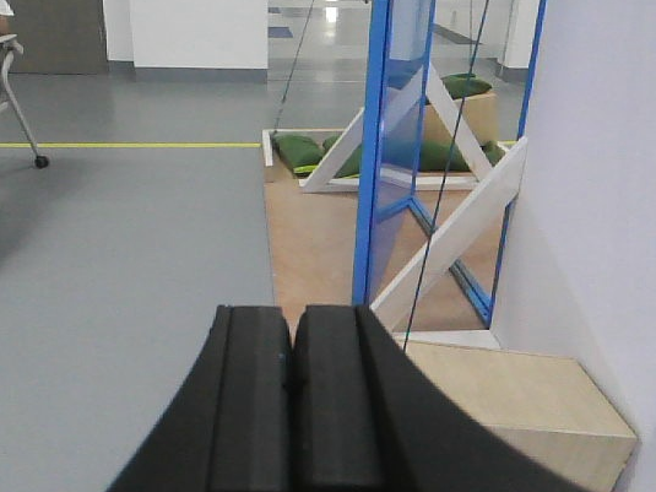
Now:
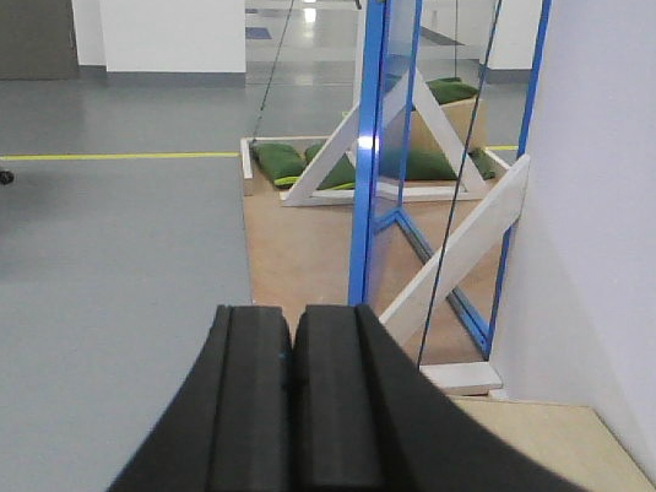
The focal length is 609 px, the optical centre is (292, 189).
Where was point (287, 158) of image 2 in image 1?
[306, 148]
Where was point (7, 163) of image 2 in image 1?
[44, 150]
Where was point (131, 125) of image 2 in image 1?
[158, 117]
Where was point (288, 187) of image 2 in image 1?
[307, 174]
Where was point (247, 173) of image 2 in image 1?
[268, 162]
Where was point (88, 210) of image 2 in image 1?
[120, 193]
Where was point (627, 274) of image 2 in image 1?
[605, 237]
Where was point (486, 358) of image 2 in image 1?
[487, 327]
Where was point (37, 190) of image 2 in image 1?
[72, 174]
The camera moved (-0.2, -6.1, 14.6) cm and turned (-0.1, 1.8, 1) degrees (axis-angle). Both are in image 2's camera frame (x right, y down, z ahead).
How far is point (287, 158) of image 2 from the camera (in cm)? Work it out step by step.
Same point in image 1: (306, 148)
Lens distortion: small
Without the rotation = (306, 148) rotated by (0.1, -1.8, -1) degrees = (286, 147)
Disparity in y = 147 - 158 = -11 px
Pixels from centre = 147 - 189 = -42 px
Depth = (focal length * move down - pixels from centre * move ahead) / disparity = (609 * (-6.1) - (-42) * 14.6) / (-11) = (-3714.9 - (-613.2)) / (-11) = -3101.7 / (-11) = 282.0 cm
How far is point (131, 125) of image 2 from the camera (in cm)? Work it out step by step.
Same point in image 1: (158, 117)
Lens distortion: small
Without the rotation = (158, 117) rotated by (0.1, -1.8, -1) degrees = (137, 118)
Disparity in y = 118 - 125 = -7 px, too small to triangulate
Depth: about 366.3 cm
